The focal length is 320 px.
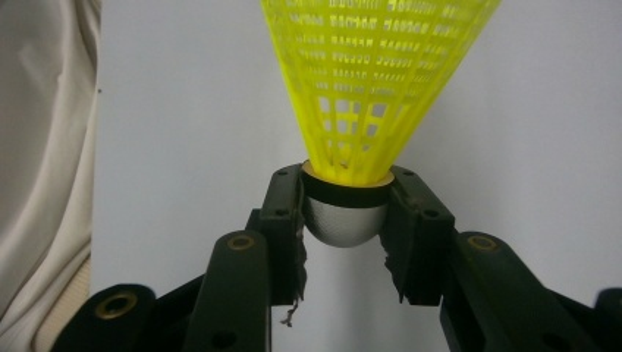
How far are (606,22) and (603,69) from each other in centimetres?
3.4

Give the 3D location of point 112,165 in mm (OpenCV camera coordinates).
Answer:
(-122, -7, 195)

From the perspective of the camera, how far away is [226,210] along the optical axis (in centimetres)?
19.2

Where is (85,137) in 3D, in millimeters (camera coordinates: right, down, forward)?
(-160, -27, 225)

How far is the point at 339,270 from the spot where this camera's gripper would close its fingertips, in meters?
0.093

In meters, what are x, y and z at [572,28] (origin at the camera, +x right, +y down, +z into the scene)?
(0.179, -0.100, 0.216)

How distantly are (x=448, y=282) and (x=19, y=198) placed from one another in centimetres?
27.0

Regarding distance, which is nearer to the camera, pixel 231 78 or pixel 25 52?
pixel 231 78

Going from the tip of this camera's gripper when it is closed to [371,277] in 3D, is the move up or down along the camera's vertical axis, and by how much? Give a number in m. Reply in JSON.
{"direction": "down", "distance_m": 0.054}

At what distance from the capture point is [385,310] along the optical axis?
18.7 cm

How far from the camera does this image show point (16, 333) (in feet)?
0.723

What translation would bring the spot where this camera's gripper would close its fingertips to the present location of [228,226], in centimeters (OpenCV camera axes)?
(-5.8, 2.4, 7.9)

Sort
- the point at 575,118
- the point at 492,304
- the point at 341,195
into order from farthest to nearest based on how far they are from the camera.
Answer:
the point at 575,118 → the point at 341,195 → the point at 492,304

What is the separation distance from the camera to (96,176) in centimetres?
19.3

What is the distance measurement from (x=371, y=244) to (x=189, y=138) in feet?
0.424

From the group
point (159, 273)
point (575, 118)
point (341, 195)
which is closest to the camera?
point (341, 195)

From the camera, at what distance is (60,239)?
218 millimetres

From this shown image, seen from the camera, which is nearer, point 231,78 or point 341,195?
point 341,195

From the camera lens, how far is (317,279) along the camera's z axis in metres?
0.189

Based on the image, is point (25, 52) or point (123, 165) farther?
point (25, 52)

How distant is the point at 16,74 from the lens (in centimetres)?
22.3

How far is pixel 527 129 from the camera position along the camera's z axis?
0.675 ft

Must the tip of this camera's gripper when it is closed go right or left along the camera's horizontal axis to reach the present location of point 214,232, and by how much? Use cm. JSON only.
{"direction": "left", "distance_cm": 6.6}

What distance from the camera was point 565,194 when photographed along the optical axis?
0.659 feet

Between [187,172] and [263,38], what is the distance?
0.099 meters

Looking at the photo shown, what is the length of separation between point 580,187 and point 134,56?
0.298 metres

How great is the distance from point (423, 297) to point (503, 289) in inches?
0.95
